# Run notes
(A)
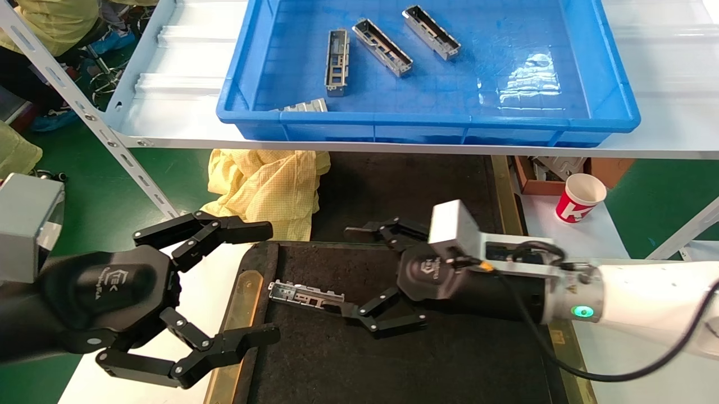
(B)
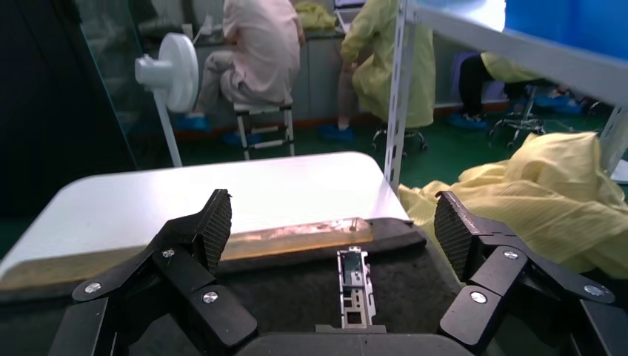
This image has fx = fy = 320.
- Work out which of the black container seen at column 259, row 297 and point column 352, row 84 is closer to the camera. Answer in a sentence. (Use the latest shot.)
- I'd say the black container seen at column 259, row 297.
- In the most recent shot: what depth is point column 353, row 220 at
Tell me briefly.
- Roughly 0.46 metres.
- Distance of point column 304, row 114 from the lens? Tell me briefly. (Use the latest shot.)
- Around 2.62 metres.
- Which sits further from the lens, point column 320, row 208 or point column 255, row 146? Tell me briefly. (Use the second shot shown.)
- point column 255, row 146
